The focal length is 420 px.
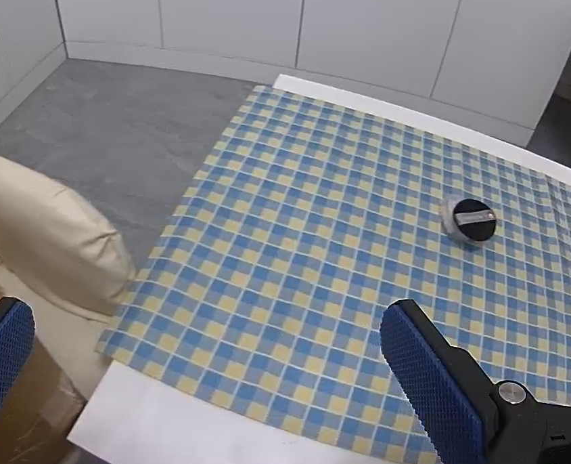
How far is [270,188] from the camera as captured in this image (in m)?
0.44

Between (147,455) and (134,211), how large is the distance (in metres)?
0.79

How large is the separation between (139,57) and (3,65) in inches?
19.57

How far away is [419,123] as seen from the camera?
1.828ft

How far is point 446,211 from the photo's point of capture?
43.9 cm

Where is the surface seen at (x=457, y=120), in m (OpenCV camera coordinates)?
(0.619, -0.367, 1.337)

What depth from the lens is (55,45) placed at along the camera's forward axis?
125.5cm

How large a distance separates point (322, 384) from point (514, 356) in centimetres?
19.9

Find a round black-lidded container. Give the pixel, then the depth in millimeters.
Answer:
[468, 219], 413 millimeters

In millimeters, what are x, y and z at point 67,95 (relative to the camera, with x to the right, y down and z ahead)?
(-733, -460, 1213)

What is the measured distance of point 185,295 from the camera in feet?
1.15

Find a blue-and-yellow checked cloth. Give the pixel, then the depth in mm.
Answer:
(344, 255), 403 mm

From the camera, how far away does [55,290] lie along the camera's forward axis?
1.176ft

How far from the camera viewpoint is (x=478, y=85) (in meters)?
1.22

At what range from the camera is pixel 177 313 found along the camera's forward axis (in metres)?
0.34

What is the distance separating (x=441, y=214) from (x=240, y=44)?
1.05 metres

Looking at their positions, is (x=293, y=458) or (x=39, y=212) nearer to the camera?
(x=293, y=458)

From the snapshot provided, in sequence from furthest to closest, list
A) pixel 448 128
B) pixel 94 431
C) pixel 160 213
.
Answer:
pixel 160 213, pixel 448 128, pixel 94 431

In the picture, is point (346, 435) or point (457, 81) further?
point (457, 81)
